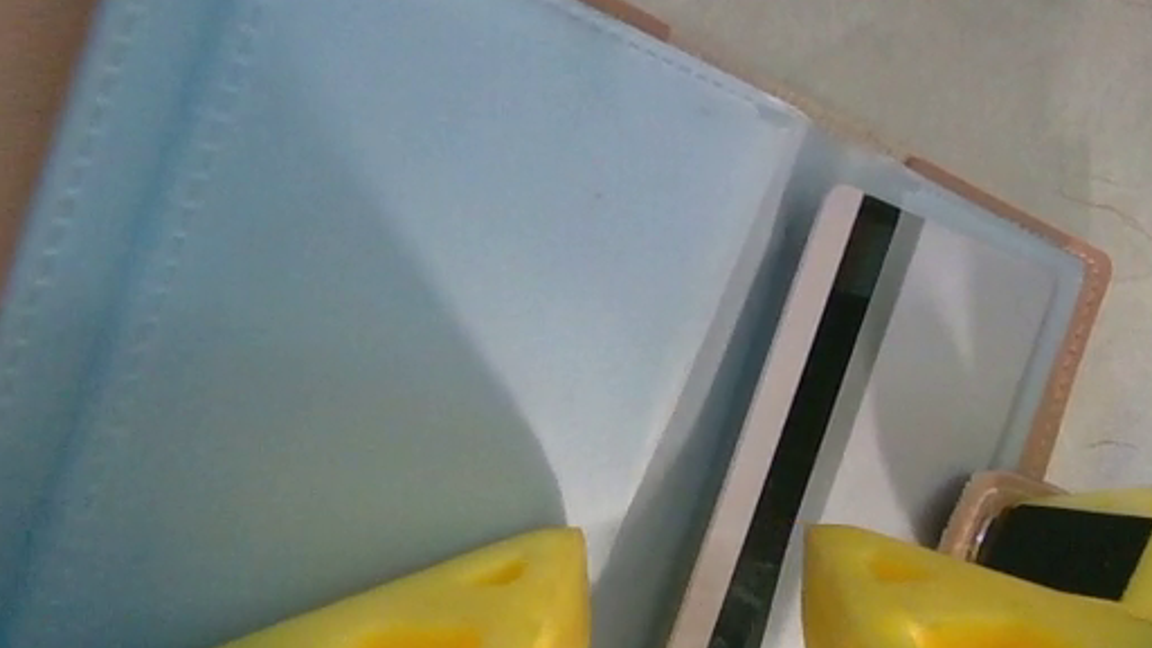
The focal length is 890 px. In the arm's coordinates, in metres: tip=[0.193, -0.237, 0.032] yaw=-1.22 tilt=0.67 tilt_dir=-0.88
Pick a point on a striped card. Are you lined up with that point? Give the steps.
Striped card: at (824, 349)
Going straight down, the gripper lands at: (651, 540)
Error right in the picture ≈ 0.023 m
Error up in the picture ≈ 0.018 m
Picture right, in the arm's axes = (cos(yaw), sin(yaw)) = (cos(-1.22), sin(-1.22)) = (0.344, -0.939)
Picture up, in the arm's axes = (-sin(yaw), cos(yaw)) = (0.939, 0.344)
Move = error right × picture right + error up × picture up = 0.023 × (0.344, -0.939) + 0.018 × (0.939, 0.344) = (0.025, -0.015) m
Target = tip + move = (0.193, -0.237) + (0.025, -0.015) = (0.218, -0.252) m
Length of the move = √(0.025² + (-0.015)²) = 0.029 m
Lined up (within 0.02 m)? 0.029 ≥ 0.02, so no
